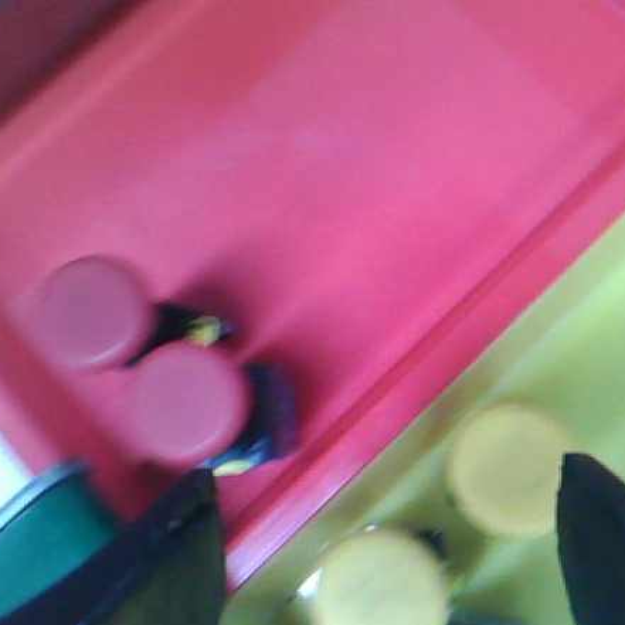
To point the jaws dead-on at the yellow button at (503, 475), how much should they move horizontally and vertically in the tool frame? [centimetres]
Right: 3.1 cm; down: 4.0 cm
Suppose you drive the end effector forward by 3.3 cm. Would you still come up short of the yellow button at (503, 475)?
Yes
